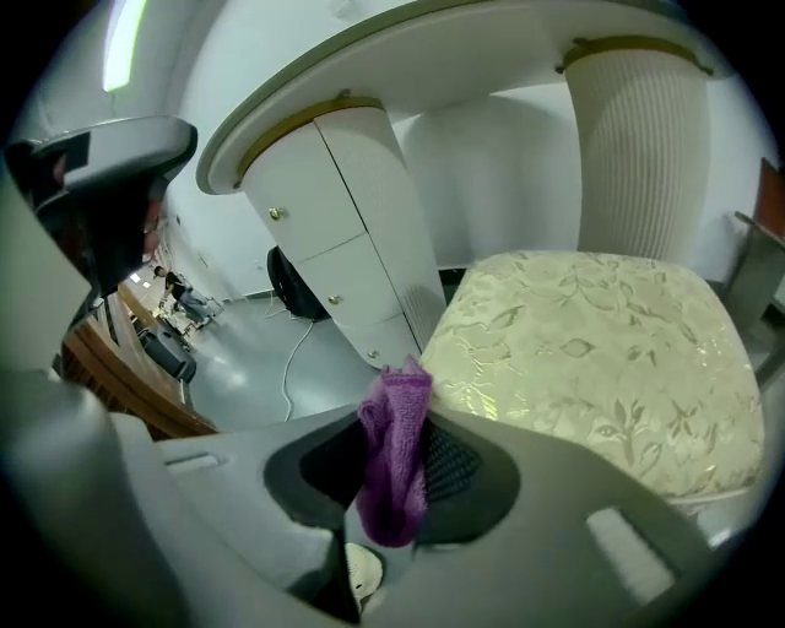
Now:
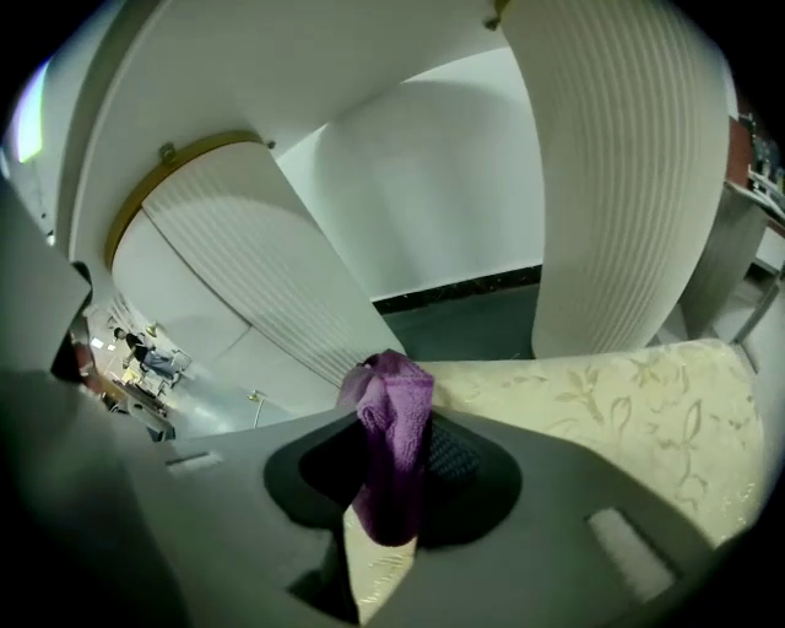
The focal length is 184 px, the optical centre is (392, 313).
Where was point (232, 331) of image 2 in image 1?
[353, 231]
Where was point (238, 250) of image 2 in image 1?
[376, 177]
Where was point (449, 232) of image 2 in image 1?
[507, 218]
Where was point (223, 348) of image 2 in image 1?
[337, 245]
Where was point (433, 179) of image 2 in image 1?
[501, 173]
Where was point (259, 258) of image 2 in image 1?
[387, 187]
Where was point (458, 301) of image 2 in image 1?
hidden
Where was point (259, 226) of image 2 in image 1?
[390, 167]
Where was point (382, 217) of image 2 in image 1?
[453, 196]
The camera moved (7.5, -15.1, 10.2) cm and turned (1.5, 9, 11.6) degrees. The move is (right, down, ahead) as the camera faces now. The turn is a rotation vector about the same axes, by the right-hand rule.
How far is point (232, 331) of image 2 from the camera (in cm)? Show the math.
Same point in image 1: (353, 231)
Lens distortion: too large to triangulate
Depth by eye ~ 21.7 cm
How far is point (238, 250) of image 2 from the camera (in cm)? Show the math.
Same point in image 1: (376, 177)
Lens distortion: too large to triangulate
Depth by eye ~ 19.5 cm
